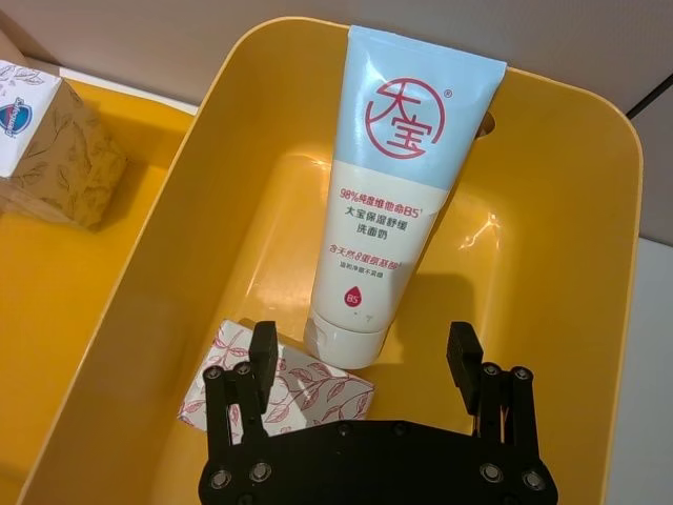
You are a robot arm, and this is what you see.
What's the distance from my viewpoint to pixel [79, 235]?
Somewhere near 29.5 centimeters.

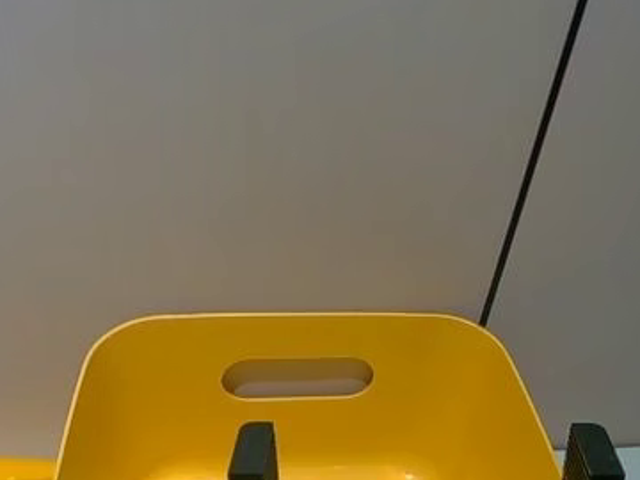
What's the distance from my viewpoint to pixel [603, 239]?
Somewhere near 33.7 centimeters.

